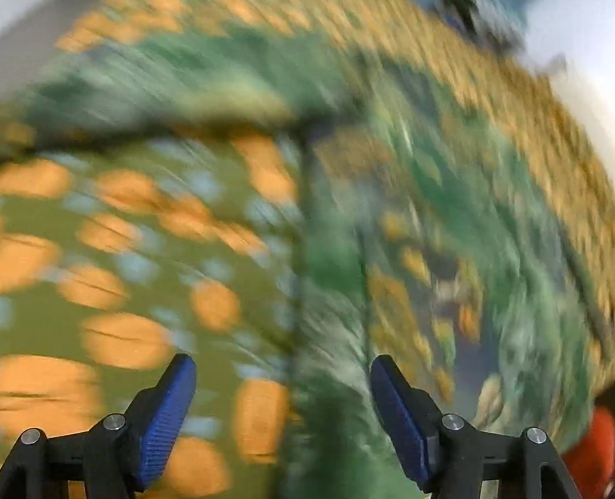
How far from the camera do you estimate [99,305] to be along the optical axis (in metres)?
0.157

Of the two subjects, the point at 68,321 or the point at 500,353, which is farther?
the point at 500,353

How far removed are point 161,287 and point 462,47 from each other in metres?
1.518

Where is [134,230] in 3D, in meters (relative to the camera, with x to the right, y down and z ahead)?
(-0.119, -0.016, 0.194)

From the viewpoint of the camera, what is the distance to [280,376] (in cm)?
18.9

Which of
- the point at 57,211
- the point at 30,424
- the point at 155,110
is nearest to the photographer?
the point at 30,424

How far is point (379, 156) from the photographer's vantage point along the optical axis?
0.290 meters

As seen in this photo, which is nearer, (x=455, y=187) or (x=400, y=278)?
(x=400, y=278)

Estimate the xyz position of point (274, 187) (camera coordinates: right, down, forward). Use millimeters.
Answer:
(-27, -51, 253)

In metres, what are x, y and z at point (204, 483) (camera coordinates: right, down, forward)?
(-0.058, 0.136, 0.137)

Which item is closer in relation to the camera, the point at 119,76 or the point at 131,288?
the point at 131,288

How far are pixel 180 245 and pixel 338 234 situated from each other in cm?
11.1

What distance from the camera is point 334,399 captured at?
171 millimetres

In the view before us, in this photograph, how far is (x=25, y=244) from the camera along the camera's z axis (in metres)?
0.147

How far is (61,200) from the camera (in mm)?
175

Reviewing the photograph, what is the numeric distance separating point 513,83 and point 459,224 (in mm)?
1625

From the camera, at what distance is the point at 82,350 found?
13.9 cm

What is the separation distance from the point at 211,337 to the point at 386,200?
0.181 m

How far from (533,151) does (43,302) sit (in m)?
1.191

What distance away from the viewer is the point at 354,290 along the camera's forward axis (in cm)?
20.5

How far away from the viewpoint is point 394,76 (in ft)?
1.303

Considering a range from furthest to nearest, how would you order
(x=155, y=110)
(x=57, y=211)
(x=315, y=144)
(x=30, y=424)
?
(x=315, y=144)
(x=155, y=110)
(x=57, y=211)
(x=30, y=424)

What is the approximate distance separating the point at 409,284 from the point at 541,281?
27.9 cm
